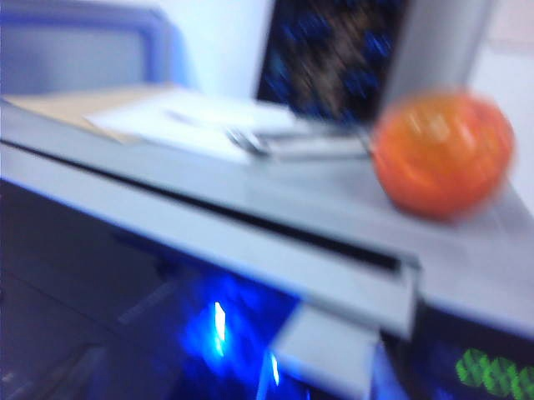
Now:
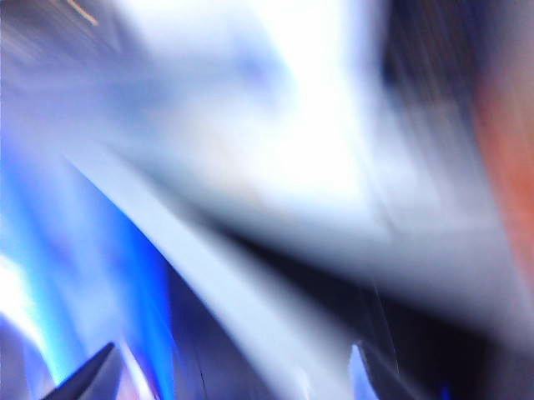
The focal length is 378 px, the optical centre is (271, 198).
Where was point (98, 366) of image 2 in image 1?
on the gripper
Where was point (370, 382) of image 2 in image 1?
on the gripper
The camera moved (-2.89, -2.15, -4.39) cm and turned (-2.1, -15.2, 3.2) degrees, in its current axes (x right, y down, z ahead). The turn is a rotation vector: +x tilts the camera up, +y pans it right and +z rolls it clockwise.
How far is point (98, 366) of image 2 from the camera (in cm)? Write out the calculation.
Match in image 1: it moves with the camera, so can't triangulate
Estimated depth ≈ 8.5 cm
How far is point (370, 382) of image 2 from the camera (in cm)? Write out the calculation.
Match in image 1: it moves with the camera, so can't triangulate
Estimated depth ≈ 8.5 cm
